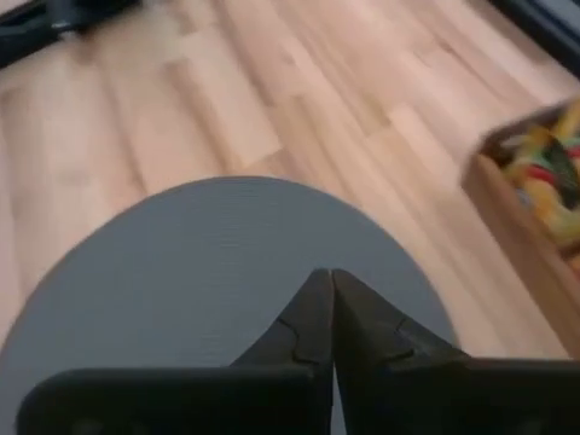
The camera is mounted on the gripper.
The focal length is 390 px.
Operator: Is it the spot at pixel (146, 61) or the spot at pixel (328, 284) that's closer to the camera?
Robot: spot at pixel (328, 284)
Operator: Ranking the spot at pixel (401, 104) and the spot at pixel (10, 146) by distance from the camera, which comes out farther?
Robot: spot at pixel (10, 146)
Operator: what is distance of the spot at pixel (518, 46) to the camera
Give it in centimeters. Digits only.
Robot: 36.1
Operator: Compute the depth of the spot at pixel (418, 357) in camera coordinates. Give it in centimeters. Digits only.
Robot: 6.0
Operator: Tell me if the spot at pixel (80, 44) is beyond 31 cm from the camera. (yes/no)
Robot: Yes
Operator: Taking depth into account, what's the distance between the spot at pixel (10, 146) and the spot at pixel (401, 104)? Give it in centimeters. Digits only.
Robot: 42.3
